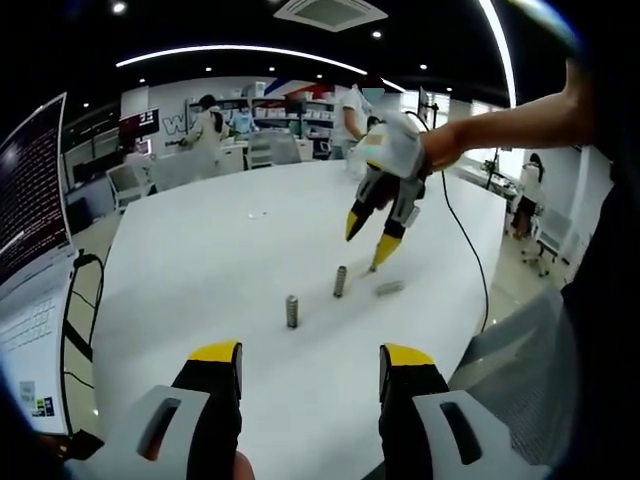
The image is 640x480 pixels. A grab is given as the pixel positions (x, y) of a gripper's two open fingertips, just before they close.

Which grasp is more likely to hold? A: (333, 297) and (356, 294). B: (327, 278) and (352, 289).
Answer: B

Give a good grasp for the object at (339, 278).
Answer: [[328, 274], [352, 293]]

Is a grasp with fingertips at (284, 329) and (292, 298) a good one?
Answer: Yes

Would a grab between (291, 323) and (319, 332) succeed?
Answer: No

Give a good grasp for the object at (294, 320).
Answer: [[277, 314], [306, 313]]

